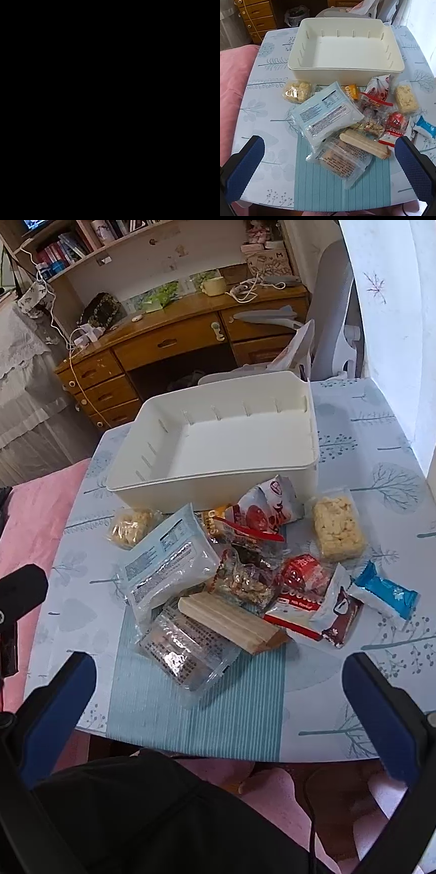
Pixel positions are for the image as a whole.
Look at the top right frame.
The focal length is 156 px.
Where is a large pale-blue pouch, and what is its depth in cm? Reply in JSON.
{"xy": [327, 113], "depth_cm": 37.4}
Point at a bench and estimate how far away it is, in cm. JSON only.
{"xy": [425, 63], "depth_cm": 50.1}
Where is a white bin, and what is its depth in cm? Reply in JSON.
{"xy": [395, 71], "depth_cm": 37.7}
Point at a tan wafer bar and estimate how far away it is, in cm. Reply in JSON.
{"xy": [364, 144], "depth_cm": 32.6}
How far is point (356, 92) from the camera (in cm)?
42.8
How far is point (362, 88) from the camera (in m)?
0.458
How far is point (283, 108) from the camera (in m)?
0.437
